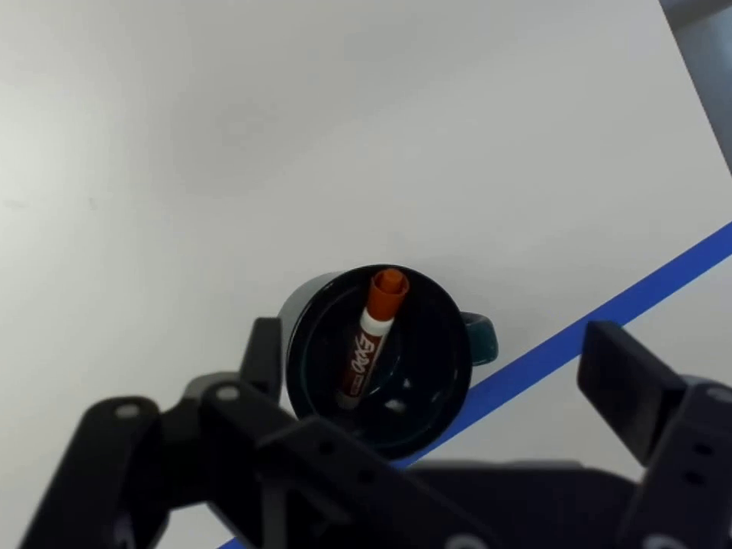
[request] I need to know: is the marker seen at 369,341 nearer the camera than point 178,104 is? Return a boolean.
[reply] True
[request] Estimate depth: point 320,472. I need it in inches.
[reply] 3.4 in.
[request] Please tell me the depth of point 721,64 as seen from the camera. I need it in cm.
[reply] 123.9 cm.
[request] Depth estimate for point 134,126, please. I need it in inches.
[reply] 13.5 in.
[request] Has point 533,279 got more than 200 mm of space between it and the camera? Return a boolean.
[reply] True
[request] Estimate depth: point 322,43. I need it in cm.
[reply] 37.7 cm.
